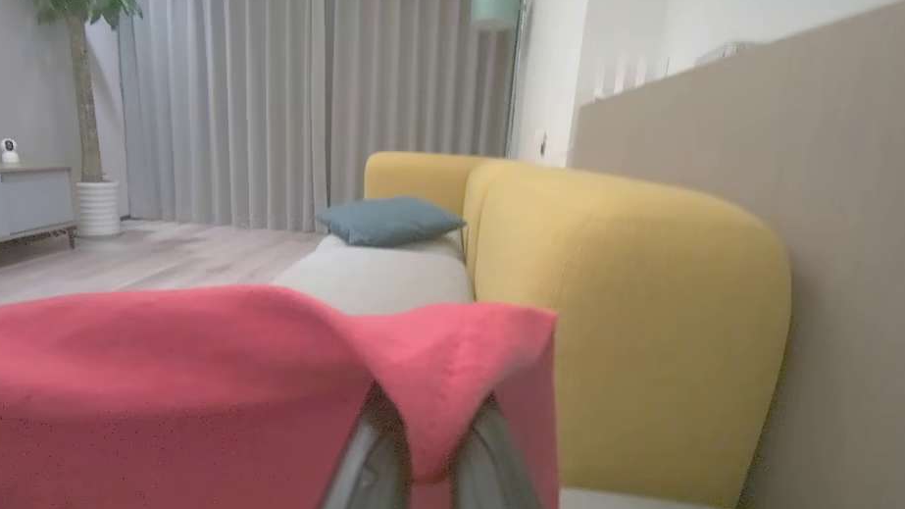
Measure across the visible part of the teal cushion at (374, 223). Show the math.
Physical span ~ 51.1 cm
Edge pixels: (327, 227), (459, 217)
Span in pixels = sqrt((459 - 327)**2 + (227 - 217)**2) = 132 px
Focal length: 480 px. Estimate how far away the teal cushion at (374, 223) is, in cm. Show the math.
Distance = focal length * physical span / span in pixels = 480 * 51.1 / 132 = 185.8 cm
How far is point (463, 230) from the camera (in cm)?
215.6
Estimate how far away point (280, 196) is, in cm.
386.1
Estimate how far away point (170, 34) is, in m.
3.586
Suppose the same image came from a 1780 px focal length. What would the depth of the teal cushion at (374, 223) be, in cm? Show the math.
Distance = focal length * physical span / span in pixels = 1780 * 51.1 / 132 = 689.1 cm
